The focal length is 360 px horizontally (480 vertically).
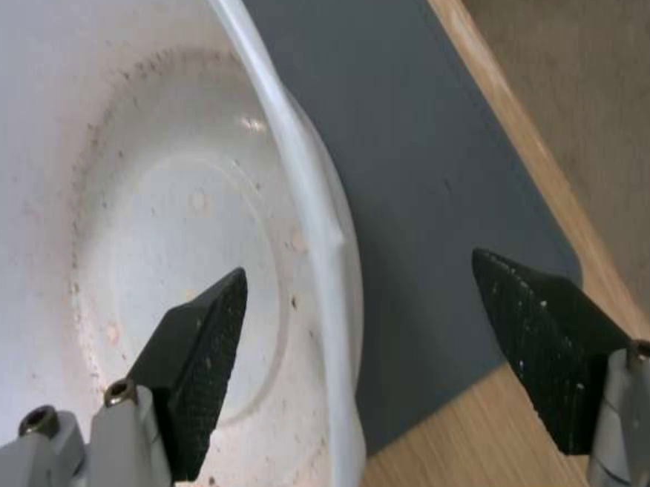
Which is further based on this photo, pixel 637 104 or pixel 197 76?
pixel 637 104

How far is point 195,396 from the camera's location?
4.88 inches

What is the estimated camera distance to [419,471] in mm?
185

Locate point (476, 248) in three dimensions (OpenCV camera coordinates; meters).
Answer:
(0.073, 0.002, 0.174)

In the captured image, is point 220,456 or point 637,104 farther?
point 637,104

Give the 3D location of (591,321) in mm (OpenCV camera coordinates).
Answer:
(88, 19, 117)

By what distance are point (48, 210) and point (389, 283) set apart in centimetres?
19.7

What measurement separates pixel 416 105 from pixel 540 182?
2.32 inches

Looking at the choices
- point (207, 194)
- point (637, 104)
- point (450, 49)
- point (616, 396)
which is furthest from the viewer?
point (637, 104)

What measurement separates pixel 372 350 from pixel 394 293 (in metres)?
0.026

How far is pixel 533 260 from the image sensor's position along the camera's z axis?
15.6 centimetres

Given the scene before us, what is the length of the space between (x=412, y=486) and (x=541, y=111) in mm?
784

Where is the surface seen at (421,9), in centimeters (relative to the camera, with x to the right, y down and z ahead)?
(4.4, -8.0, 16.3)

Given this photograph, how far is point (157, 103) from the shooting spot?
200 mm

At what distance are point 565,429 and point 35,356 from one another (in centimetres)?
29.2

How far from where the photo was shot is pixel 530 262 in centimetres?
15.7

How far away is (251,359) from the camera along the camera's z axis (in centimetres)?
21.2

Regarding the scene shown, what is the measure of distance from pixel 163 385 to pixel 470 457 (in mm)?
144

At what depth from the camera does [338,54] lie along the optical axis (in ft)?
0.585

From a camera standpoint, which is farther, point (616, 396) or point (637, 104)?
point (637, 104)

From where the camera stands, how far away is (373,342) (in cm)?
18.7

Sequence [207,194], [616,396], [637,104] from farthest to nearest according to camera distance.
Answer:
[637,104]
[207,194]
[616,396]

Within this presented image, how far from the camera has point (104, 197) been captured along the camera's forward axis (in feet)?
0.715
